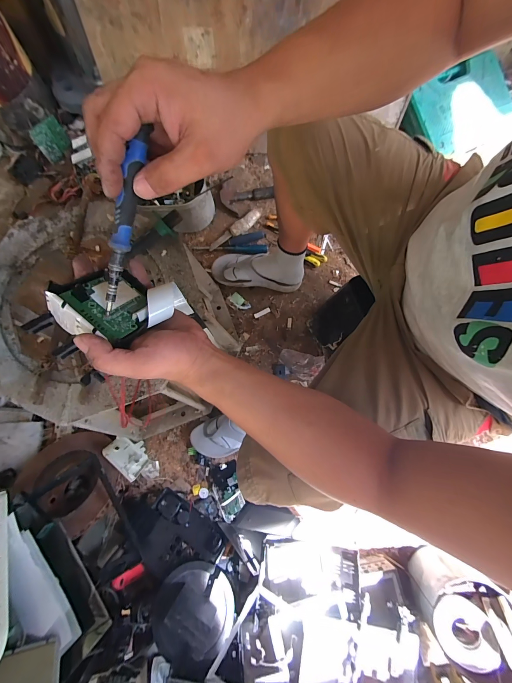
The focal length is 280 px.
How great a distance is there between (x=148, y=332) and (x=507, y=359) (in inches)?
11.26

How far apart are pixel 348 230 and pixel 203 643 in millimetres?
758

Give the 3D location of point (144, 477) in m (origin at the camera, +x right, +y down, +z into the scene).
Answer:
(-0.298, 0.362, 0.747)

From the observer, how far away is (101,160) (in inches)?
7.53

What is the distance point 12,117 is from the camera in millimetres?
883

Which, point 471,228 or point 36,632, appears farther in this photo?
point 36,632

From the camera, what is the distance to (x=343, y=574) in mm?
621

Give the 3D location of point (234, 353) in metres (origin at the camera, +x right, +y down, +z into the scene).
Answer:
(-0.063, 0.035, 0.824)

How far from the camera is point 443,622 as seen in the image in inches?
21.92

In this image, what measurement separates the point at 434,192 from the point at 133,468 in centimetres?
83.7

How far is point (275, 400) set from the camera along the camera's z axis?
0.27 meters

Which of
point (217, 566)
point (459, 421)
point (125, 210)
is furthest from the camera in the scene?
point (217, 566)

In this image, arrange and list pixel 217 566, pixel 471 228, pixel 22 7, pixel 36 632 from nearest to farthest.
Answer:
pixel 471 228
pixel 36 632
pixel 217 566
pixel 22 7

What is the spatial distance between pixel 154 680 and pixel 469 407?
0.89 metres

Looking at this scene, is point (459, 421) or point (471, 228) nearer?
point (471, 228)

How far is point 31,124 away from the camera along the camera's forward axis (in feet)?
3.00

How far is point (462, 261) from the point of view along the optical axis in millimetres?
261

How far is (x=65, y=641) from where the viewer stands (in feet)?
1.51

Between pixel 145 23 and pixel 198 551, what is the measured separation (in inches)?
53.65

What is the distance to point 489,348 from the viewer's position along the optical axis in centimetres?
21.3

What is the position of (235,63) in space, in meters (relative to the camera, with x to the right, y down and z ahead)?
(-0.057, -0.791, 0.799)

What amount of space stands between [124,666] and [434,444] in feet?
2.71

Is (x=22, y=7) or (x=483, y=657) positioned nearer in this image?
(x=483, y=657)
